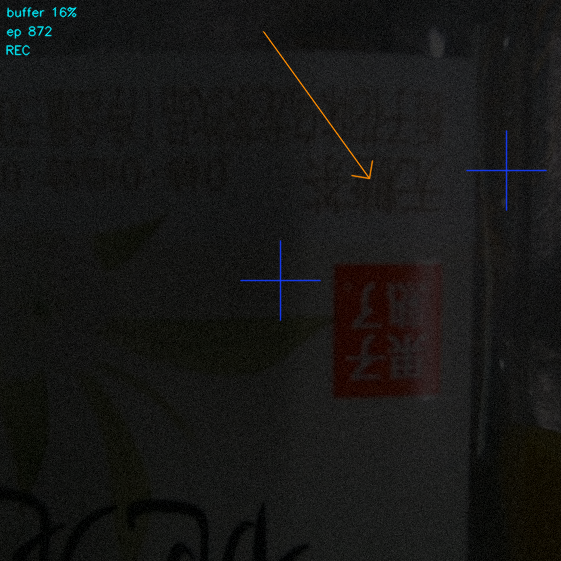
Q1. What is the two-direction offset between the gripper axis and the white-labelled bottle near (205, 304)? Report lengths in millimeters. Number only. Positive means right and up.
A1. (-9, +48)

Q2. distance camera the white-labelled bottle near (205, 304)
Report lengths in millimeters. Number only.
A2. 50

